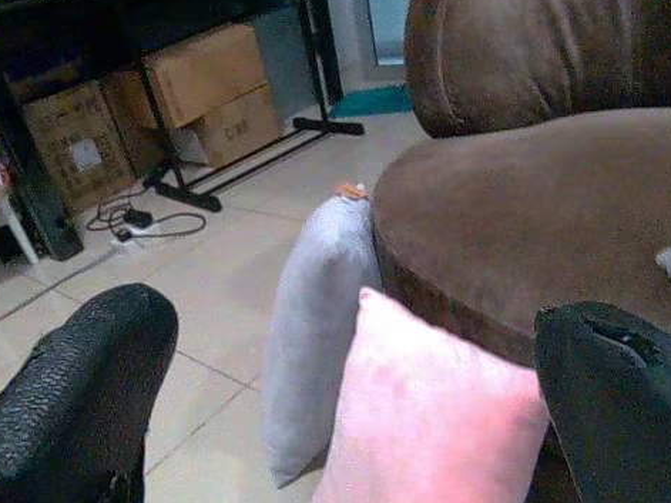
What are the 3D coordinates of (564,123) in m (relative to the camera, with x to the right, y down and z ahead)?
(0.314, -0.175, 0.820)

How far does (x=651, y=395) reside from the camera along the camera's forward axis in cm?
7.2

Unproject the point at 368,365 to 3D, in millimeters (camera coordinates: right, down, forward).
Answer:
(35, 125, 635)

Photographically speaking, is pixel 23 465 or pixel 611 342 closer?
pixel 23 465

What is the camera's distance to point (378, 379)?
0.612 m

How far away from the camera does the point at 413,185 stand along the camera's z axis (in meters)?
0.740

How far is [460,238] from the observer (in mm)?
614

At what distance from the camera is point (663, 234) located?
523 mm

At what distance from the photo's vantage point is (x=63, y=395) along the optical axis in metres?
0.063

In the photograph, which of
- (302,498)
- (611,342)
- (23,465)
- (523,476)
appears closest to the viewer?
(23,465)

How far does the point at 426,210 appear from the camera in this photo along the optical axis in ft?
2.226

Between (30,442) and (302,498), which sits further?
(302,498)

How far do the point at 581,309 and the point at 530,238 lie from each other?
49.7 centimetres

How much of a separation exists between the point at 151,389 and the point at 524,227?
0.542 m

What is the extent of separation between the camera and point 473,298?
1.879 feet

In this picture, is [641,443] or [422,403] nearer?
[641,443]

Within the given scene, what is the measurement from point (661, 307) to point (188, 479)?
0.714 metres

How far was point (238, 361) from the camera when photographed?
1.119 meters

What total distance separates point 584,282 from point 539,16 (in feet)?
1.573

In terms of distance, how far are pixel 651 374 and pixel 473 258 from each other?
52.3cm

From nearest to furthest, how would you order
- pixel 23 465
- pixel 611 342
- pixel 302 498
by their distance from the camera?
pixel 23 465 → pixel 611 342 → pixel 302 498

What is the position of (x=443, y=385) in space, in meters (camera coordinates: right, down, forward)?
(0.101, 0.126, 0.546)

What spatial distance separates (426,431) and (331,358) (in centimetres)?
23.8
